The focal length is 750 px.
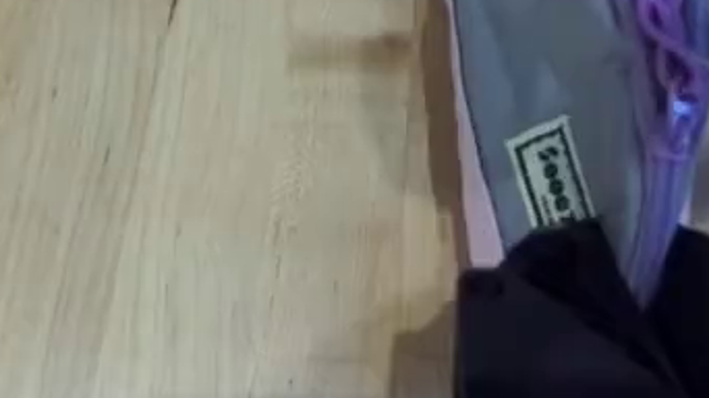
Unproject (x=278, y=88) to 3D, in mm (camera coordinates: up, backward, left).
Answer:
(41, -282, 27)

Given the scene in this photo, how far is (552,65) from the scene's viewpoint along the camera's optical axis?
19.0cm

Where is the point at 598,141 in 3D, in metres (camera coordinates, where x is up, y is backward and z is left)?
(0.014, -0.179, -0.060)

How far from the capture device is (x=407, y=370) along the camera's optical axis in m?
0.247

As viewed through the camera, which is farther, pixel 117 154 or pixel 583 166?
pixel 117 154

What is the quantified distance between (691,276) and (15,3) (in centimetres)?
25.4

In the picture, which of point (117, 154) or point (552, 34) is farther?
point (117, 154)

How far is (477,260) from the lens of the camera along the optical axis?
0.251m

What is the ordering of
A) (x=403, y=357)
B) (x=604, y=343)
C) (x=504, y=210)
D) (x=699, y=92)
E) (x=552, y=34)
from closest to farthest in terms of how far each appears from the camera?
(x=604, y=343) → (x=699, y=92) → (x=552, y=34) → (x=504, y=210) → (x=403, y=357)

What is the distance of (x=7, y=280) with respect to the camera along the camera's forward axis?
0.256m

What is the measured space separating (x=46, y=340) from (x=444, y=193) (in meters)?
0.137

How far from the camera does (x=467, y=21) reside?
23.8 cm

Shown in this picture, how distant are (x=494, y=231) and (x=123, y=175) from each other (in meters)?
0.129

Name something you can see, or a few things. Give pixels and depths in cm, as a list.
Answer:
- purple zipper (658, 11): 17.1 cm

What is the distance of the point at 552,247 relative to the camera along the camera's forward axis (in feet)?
0.568

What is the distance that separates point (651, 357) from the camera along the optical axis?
138 mm

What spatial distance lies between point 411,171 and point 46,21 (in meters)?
0.144

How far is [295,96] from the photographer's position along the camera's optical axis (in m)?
0.281
